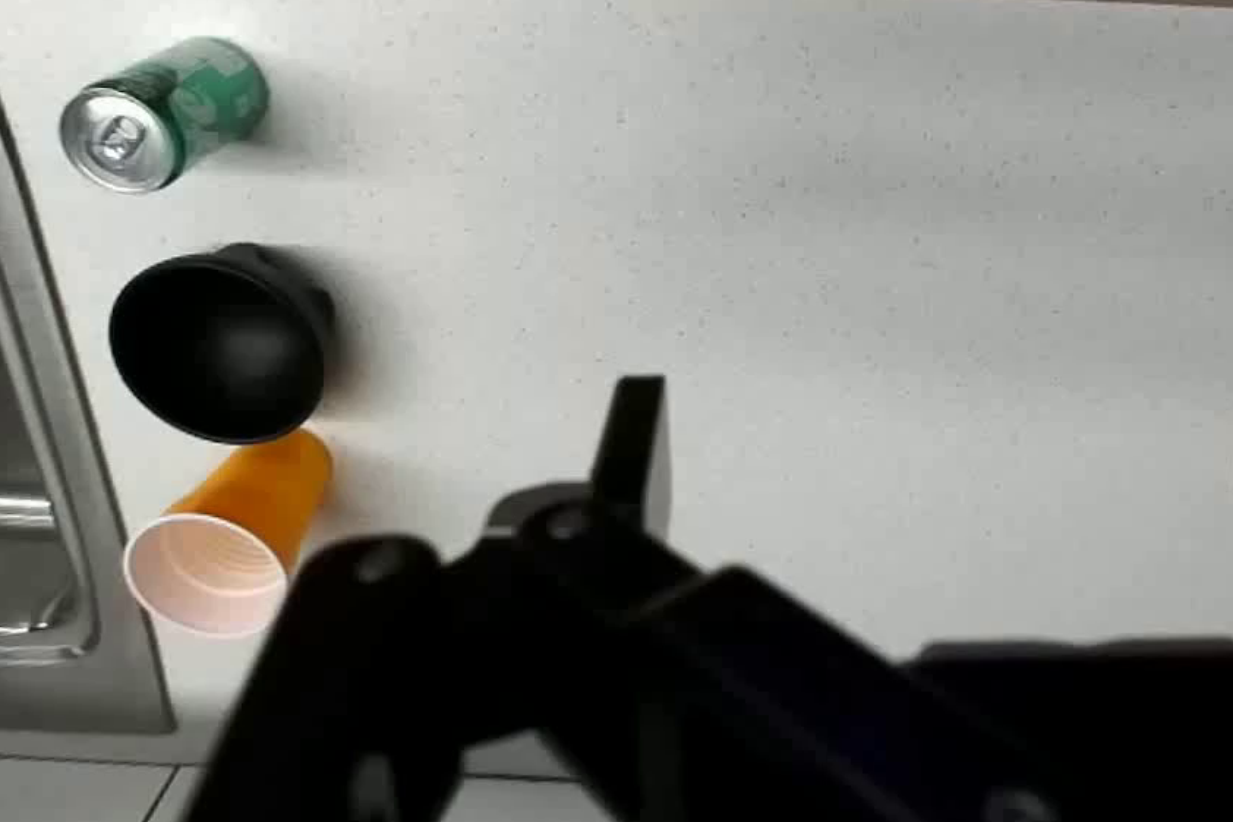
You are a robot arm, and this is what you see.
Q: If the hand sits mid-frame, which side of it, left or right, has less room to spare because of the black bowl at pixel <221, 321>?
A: Left
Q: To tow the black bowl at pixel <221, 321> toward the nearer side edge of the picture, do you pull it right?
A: No
